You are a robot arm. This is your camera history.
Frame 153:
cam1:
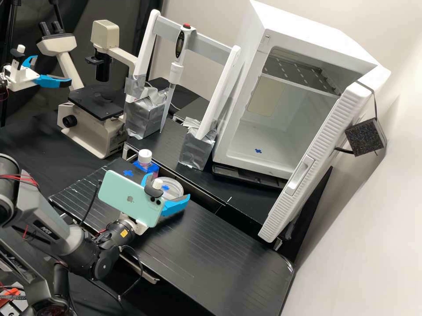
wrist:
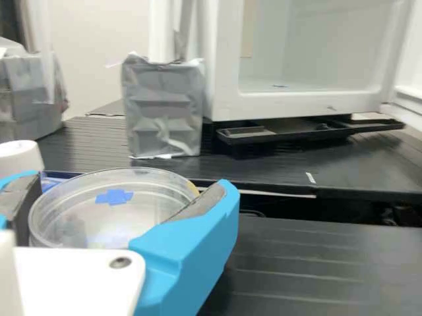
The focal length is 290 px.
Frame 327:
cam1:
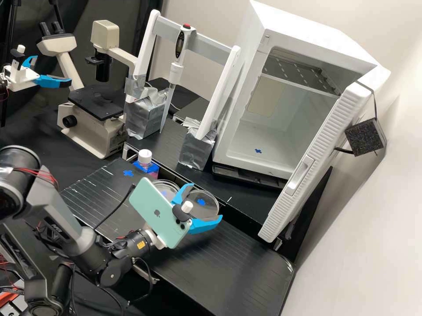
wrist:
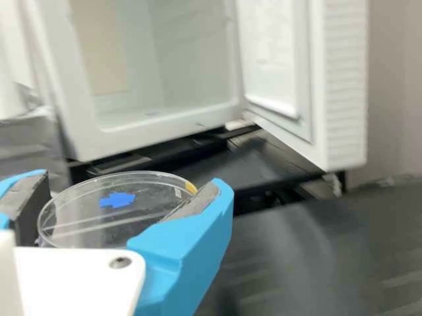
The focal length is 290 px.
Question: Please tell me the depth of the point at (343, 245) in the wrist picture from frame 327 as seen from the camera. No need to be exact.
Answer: Close to 21 cm.

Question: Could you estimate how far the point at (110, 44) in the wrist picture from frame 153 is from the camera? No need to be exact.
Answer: Maybe 111 cm.

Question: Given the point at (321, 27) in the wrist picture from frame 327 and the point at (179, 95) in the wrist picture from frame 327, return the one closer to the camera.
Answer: The point at (321, 27) in the wrist picture from frame 327.

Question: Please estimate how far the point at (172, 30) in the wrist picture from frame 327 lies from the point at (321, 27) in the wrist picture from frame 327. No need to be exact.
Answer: It's about 51 cm.

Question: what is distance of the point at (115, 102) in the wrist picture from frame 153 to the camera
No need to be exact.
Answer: About 76 cm from the camera.

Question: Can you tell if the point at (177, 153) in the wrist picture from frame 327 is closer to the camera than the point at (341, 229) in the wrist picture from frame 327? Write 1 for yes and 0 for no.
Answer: 0

